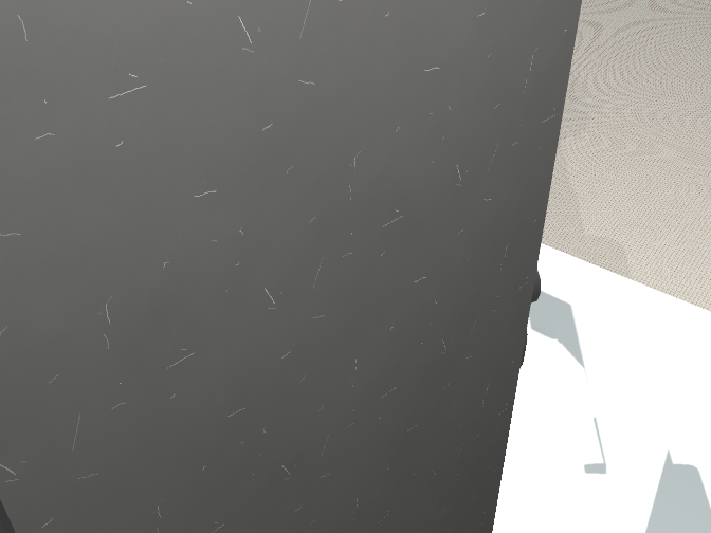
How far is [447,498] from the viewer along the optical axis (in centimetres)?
61.5

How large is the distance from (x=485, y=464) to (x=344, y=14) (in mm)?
401

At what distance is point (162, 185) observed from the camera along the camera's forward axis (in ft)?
0.96

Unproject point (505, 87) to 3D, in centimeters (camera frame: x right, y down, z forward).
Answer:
(6.7, -8.0, 41.6)

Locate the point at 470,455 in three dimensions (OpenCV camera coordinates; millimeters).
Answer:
(75, 123, 608)

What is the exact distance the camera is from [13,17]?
0.23 metres

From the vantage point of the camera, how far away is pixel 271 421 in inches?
16.08

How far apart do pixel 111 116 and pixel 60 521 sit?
0.16 metres

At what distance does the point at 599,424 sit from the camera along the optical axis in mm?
811

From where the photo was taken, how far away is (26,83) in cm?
24.1

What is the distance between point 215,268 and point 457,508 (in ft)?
1.21

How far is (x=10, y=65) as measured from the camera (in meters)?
0.23

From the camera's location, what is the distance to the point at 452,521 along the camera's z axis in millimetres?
645

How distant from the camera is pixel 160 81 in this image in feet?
0.90

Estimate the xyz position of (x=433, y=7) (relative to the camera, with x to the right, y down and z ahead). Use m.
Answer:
(0.029, -0.097, 0.350)
